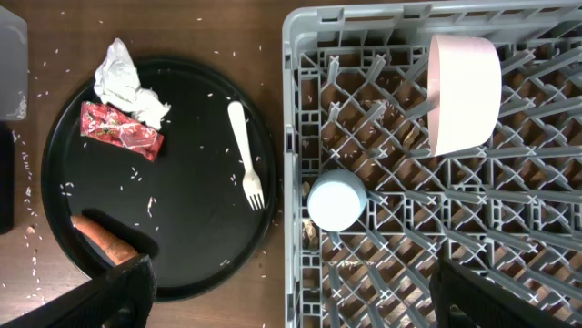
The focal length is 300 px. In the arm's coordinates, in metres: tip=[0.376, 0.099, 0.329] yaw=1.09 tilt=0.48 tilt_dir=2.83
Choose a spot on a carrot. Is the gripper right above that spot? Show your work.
Carrot: at (120, 251)
Going straight down, the gripper lands at: (307, 203)
Gap right in the image ≈ -0.270 m
Gap up in the image ≈ -0.081 m
Image right, in the arm's axes = (cos(yaw), sin(yaw)) = (cos(1.09), sin(1.09)) = (0.462, 0.887)
Image up, in the arm's axes = (-sin(yaw), cos(yaw)) = (-0.887, 0.462)
Move = gap right * image right + gap up * image up = -0.270 * (0.462, 0.887) + (-0.081) * (-0.887, 0.462) = (-0.053, -0.277) m
New position = tip + move = (0.376, 0.099) + (-0.053, -0.277) = (0.323, -0.178) m
Length of the move = sqrt((-0.053)^2 + (-0.277)^2) = 0.282 m
Lined up (within 0.02 m)? 0.282 >= 0.02, so no
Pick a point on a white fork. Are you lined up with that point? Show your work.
White fork: at (251, 181)
Going straight down, the gripper lands at: (307, 203)
Gap right in the image ≈ -0.081 m
Gap up in the image ≈ 0.022 m
Image right, in the arm's axes = (cos(yaw), sin(yaw)) = (cos(1.09), sin(1.09)) = (0.462, 0.887)
Image up, in the arm's axes = (-sin(yaw), cos(yaw)) = (-0.887, 0.462)
Move = gap right * image right + gap up * image up = -0.081 * (0.462, 0.887) + 0.022 * (-0.887, 0.462) = (-0.057, -0.062) m
New position = tip + move = (0.376, 0.099) + (-0.057, -0.062) = (0.319, 0.037) m
Length of the move = sqrt((-0.057)^2 + (-0.062)^2) = 0.084 m
Lined up (within 0.02 m)? 0.084 >= 0.02, so no
